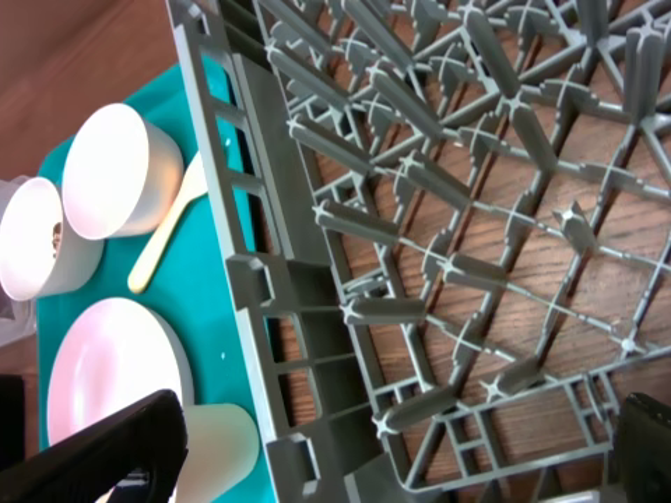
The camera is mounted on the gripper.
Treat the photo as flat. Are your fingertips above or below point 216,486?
The fingertips appear above point 216,486 in the photo.
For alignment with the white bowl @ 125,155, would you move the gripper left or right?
From what I can see, left.
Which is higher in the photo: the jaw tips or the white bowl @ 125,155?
In the photo, the white bowl @ 125,155 appears higher than the jaw tips.
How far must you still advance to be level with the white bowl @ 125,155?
The white bowl @ 125,155: 0.321 m.
